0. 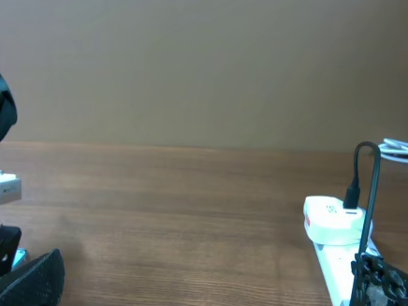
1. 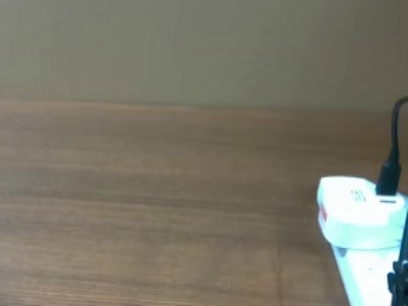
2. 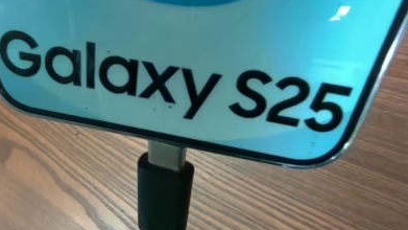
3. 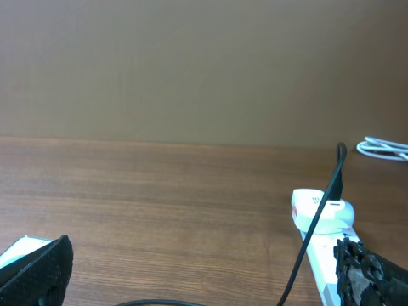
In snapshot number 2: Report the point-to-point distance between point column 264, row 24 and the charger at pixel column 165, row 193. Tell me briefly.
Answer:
Close to 0.05 m.
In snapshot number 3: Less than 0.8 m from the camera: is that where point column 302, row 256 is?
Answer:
yep
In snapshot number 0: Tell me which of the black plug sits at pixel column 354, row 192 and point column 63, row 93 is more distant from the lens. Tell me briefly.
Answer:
Point column 63, row 93 lies farther out.
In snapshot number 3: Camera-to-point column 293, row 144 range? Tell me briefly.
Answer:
I'd say 0.64 m.
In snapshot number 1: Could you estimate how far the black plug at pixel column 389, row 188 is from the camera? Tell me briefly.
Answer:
Close to 0.36 m.
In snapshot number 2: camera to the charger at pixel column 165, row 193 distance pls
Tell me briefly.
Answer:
I'd estimate 0.08 m.
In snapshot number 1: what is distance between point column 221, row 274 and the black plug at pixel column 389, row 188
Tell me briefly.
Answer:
Around 0.15 m, point to point.
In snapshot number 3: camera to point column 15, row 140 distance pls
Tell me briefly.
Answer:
0.66 m from the camera.
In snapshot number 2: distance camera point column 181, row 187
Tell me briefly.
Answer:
It's 0.08 m away.
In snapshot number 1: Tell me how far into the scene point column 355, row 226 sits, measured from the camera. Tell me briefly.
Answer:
0.35 m, roughly.
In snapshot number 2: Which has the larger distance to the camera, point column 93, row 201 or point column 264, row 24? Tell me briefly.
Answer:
Point column 93, row 201.
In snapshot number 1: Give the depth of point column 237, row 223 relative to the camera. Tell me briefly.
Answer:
0.42 m.
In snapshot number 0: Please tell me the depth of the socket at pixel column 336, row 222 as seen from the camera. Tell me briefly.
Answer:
Around 0.33 m.
